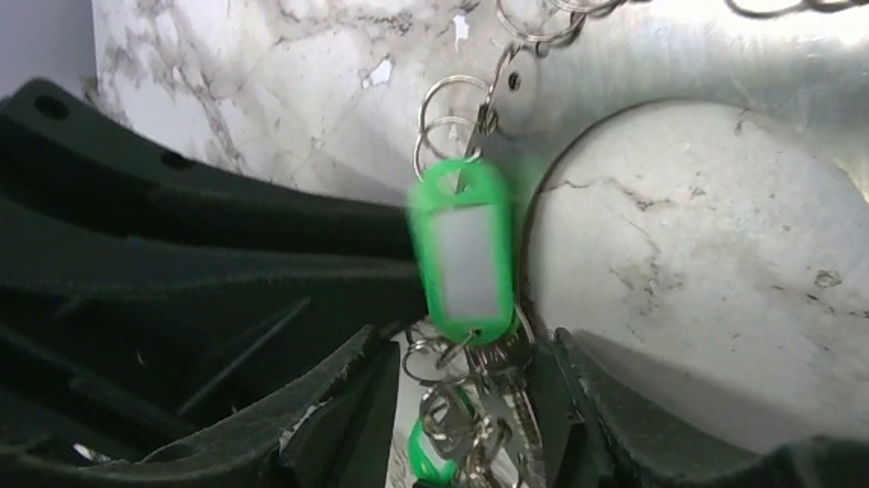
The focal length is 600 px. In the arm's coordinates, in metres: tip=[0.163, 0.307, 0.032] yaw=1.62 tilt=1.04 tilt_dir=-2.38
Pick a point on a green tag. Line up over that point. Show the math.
Green tag: pixel (460, 226)
Where the gripper would land: (494, 335)
Offset right in the picture ≈ -0.001 m
Offset up in the picture ≈ 0.029 m
Picture right, in the arm's axes = (cos(yaw), sin(yaw)) = (cos(1.62), sin(1.62)) = (-0.049, 0.999)
Picture up, in the arm's axes = (-sin(yaw), cos(yaw)) = (-0.999, -0.049)
Move = offset right * picture right + offset up * picture up = -0.001 * (-0.049, 0.999) + 0.029 * (-0.999, -0.049) = (-0.029, -0.002) m
Goal = tip + move = (0.163, 0.307) + (-0.029, -0.002) = (0.134, 0.305) m
Length of the move = sqrt((-0.029)^2 + (-0.002)^2) = 0.029 m
Lined up before the move (within 0.02 m)? 0.029 >= 0.02, so no
